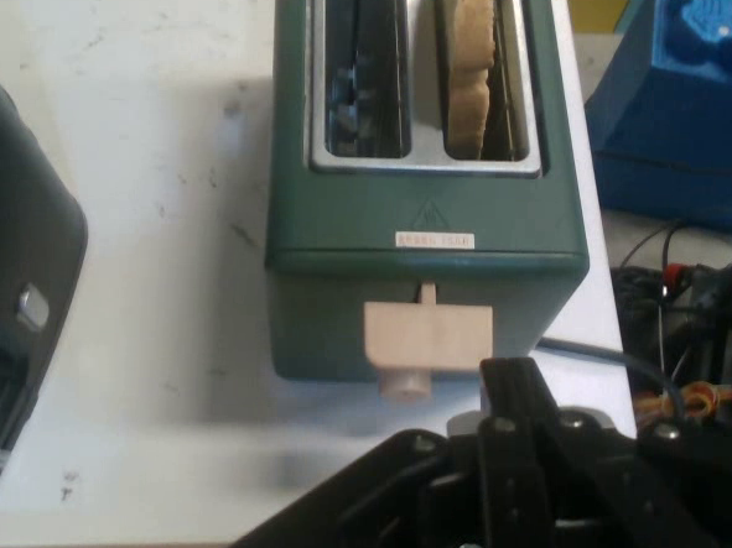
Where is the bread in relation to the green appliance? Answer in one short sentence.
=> The bread is in the right-hand slot of the green appliance.
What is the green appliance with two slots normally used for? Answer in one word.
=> Toasting
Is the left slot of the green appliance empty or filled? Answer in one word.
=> Empty
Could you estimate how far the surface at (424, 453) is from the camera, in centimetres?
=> 13.3
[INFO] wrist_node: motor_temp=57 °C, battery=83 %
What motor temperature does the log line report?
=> 57 °C
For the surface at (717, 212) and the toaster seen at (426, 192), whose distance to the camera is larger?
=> surface at (717, 212)
